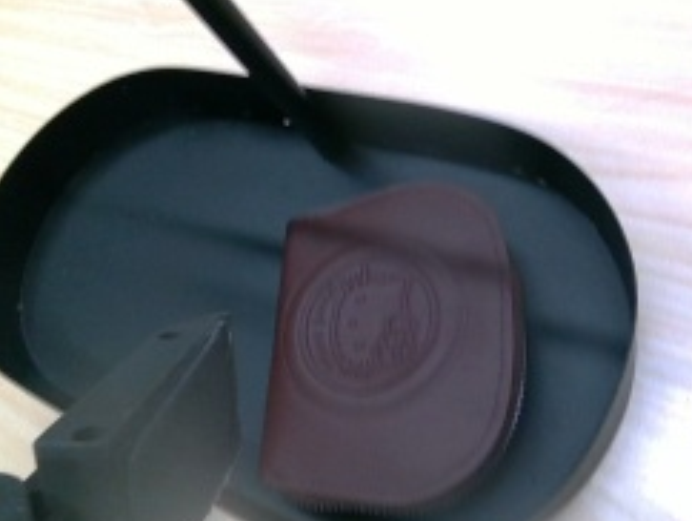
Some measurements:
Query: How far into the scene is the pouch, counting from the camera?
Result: 19.3 cm
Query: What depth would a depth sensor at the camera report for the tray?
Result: 30.6 cm
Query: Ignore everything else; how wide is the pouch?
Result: 8.2 cm
